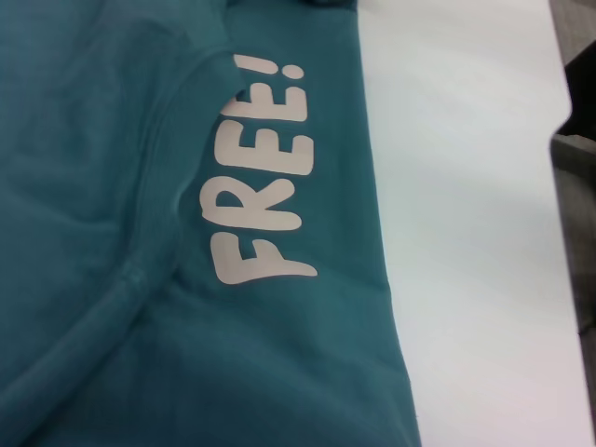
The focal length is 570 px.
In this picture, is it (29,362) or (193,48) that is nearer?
(29,362)

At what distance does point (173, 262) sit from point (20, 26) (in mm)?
178

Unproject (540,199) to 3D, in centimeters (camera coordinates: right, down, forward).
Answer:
(14.4, -1.6, 33.2)

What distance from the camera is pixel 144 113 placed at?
28.7cm

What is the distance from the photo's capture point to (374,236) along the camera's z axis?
271 millimetres

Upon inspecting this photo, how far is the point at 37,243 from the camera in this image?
0.227m

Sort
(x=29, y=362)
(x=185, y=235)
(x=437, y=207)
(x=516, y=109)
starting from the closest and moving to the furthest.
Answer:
(x=29, y=362) → (x=185, y=235) → (x=437, y=207) → (x=516, y=109)

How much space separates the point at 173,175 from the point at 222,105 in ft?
0.203

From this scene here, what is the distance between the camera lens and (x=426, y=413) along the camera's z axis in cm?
23.4

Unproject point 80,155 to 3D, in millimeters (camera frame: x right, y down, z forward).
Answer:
(-95, -33, 258)

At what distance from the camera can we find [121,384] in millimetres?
203

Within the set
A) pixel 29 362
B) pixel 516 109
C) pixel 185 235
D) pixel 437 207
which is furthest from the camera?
pixel 516 109

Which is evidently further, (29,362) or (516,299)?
(516,299)

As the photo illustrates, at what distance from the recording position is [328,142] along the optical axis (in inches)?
12.28

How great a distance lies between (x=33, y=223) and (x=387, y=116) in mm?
211

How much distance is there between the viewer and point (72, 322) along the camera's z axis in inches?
8.29

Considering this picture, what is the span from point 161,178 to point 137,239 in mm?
38

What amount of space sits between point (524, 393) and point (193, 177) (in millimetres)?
179

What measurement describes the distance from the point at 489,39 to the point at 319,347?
310 millimetres

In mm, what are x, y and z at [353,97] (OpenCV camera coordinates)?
(37, -77, 339)

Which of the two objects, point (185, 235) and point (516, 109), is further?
point (516, 109)

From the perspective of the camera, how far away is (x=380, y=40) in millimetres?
398

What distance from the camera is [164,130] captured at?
0.284 meters
